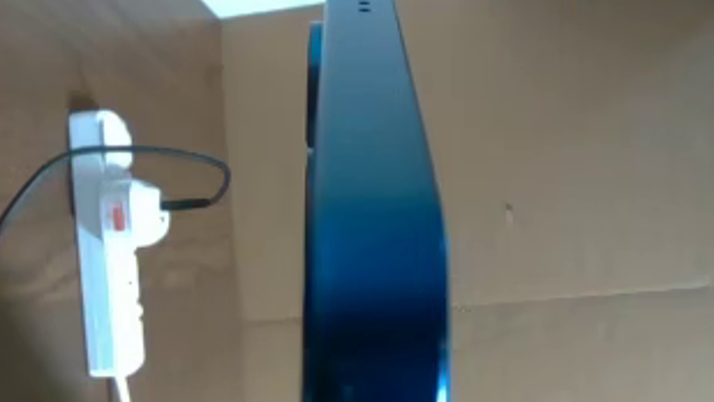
Measured from the camera, the farther of point (232,139) and point (72,28) is point (232,139).
Along the camera's viewing axis, point (255,26) is 1.012 metres out.
As far as I can tell, point (227,234) is 0.964 metres from the camera.
